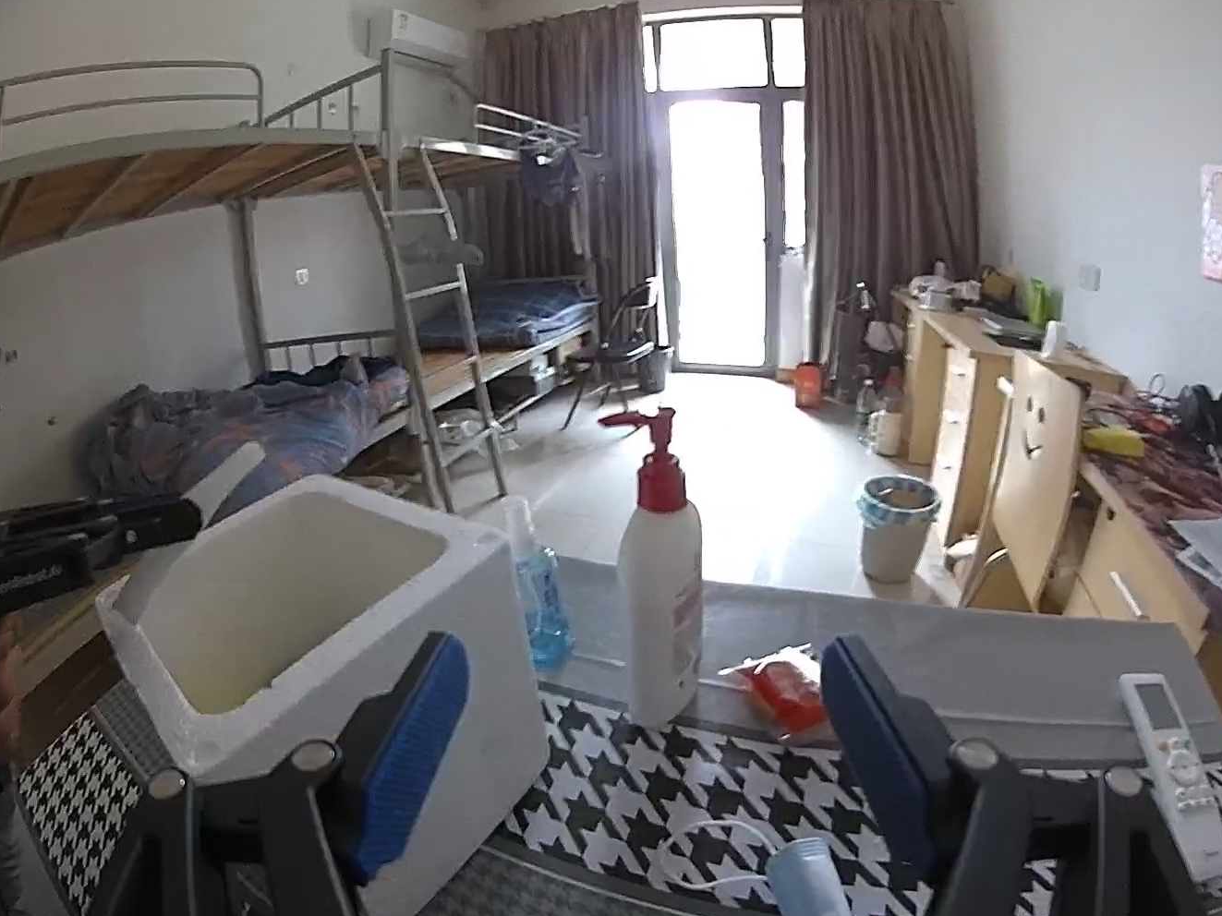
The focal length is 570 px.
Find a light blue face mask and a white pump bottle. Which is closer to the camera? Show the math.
Light blue face mask: pixel (804, 877), depth ~ 20.5 cm
White pump bottle: pixel (659, 564), depth ~ 29.5 cm
Depths: 20.5 < 29.5
Closer: light blue face mask
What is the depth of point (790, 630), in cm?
42.5
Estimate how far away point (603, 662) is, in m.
0.399
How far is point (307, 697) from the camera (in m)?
0.157
